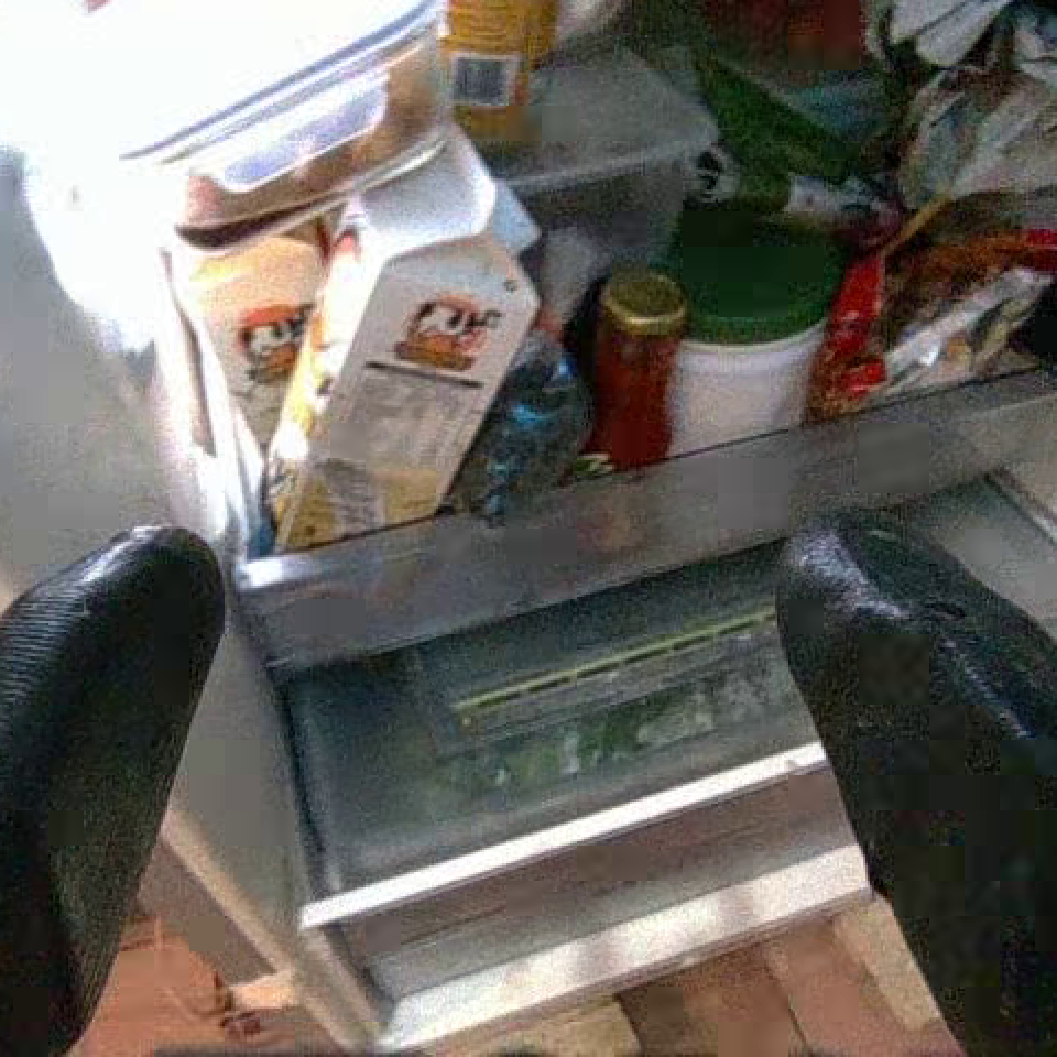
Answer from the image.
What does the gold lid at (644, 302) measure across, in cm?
3.7 cm
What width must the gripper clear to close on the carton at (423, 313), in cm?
8.4 cm
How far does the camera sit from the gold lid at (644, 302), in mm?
389 mm
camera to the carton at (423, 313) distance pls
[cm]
34.1 cm
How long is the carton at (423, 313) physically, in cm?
17.4 cm
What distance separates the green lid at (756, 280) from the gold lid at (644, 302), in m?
0.064 m
